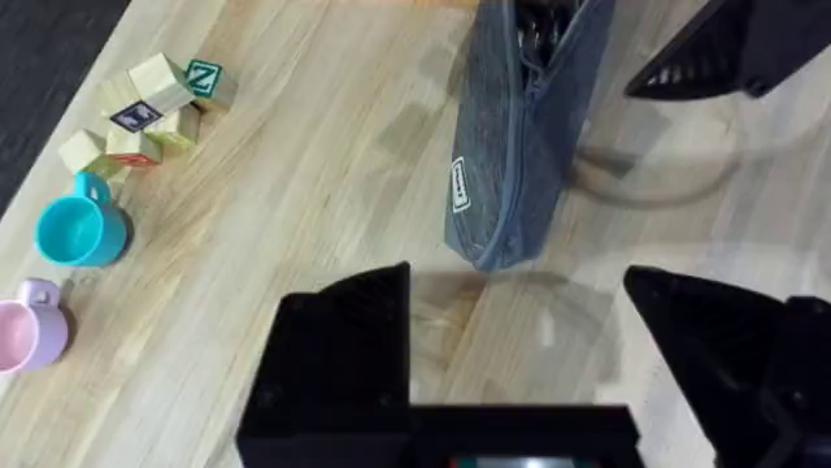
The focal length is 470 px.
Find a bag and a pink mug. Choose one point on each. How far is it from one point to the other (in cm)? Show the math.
Bag: at (512, 143), depth ~ 29.1 cm
Pink mug: at (31, 324), depth ~ 36.6 cm
Gap in the image plane ~ 37.7 cm
Depth gap = 36.6 - 29.1 = 7.5 cm
Distance = sqrt(gap in the image plane**2 + depth gap**2) = sqrt(37.7**2 + 7.5**2) = 38.4 cm
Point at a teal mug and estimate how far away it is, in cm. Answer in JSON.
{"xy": [79, 233], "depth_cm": 39.4}
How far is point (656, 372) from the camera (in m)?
0.347
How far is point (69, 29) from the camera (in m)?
1.451
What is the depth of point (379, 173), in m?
0.391
